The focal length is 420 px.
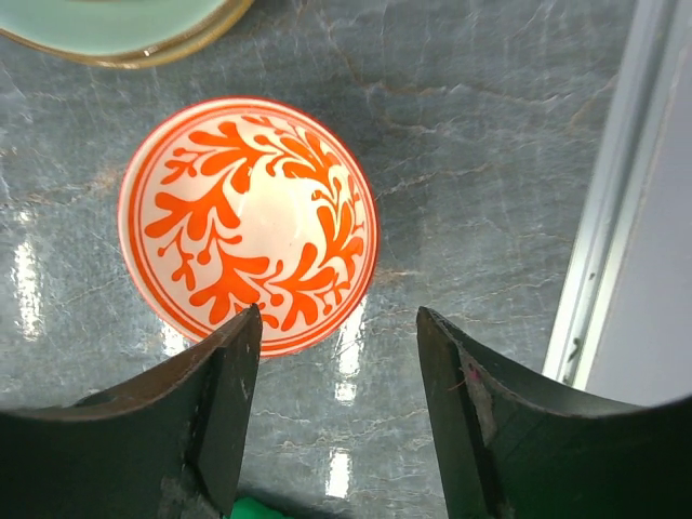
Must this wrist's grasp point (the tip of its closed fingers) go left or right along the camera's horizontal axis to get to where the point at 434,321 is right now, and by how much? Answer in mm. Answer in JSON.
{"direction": "right", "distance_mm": 29}

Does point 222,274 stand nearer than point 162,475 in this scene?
No

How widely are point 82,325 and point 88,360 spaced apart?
0.080 ft

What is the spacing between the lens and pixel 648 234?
9.19 inches

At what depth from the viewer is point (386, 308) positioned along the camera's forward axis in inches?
9.91

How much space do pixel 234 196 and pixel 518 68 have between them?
0.16 metres

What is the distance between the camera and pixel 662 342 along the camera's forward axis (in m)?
0.24

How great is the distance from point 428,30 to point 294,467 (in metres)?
0.28

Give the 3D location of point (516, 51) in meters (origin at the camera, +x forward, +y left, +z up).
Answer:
(0.211, -0.087, 0.105)

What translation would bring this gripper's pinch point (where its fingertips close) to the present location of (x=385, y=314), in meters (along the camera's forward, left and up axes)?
(0.104, -0.027, -0.011)

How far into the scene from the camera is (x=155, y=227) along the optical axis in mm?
199

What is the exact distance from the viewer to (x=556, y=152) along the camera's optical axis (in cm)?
22.3

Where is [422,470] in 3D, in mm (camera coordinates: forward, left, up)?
(281, -52, -141)

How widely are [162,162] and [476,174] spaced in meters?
0.16

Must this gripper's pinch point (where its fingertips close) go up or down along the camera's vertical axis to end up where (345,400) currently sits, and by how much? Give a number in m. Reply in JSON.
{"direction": "down", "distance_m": 0.069}

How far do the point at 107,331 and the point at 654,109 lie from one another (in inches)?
13.25

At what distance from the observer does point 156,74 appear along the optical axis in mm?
223

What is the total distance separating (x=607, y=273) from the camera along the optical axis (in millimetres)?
240

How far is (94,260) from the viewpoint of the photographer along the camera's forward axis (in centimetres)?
25.3

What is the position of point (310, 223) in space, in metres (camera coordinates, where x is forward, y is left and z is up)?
(0.223, 0.017, 0.019)

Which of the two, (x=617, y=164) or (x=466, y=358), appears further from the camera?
(x=617, y=164)

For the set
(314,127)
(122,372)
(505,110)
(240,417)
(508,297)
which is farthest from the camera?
(122,372)

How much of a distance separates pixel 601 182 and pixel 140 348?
0.29 meters

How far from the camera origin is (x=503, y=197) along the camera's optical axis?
231 mm

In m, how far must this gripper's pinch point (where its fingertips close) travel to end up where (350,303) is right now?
0.04

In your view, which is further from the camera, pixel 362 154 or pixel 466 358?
pixel 362 154

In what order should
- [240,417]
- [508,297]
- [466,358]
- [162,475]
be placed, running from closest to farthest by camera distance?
[162,475], [466,358], [240,417], [508,297]
